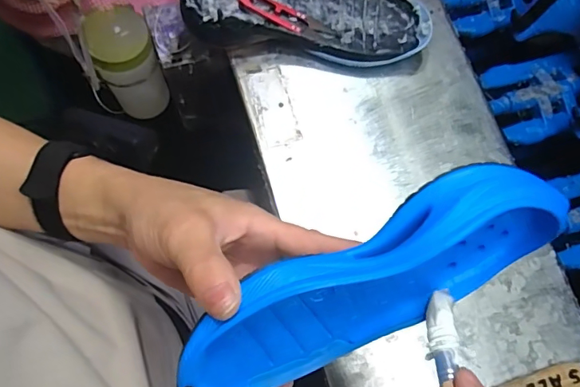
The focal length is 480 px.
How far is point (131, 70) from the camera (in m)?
0.549
